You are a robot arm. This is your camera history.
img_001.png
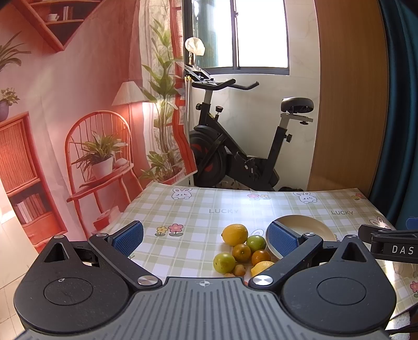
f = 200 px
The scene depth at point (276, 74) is 117.8 cm.
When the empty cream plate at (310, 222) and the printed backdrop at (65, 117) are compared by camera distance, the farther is the printed backdrop.
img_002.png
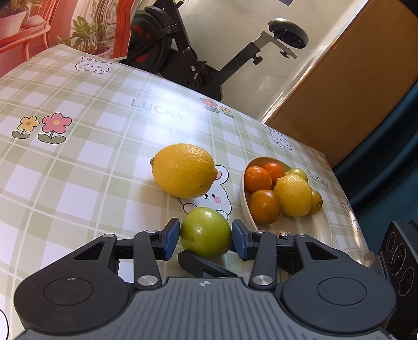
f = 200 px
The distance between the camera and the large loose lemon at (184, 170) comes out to 17.0 cm.
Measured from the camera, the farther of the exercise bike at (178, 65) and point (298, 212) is the exercise bike at (178, 65).
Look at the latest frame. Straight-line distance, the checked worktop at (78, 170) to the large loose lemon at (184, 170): 10.6 cm.
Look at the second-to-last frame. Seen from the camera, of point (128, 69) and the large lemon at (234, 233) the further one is point (128, 69).
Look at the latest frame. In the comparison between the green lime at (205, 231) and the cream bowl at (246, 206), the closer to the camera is the green lime.
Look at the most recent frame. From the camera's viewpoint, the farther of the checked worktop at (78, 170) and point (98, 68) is point (98, 68).
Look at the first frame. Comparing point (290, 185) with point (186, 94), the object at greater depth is point (290, 185).
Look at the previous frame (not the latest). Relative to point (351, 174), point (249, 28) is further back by 59.1 cm.
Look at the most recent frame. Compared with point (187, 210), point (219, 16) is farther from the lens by 70.5 cm.
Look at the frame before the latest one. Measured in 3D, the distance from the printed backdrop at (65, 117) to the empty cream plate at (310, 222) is 96.5 cm.
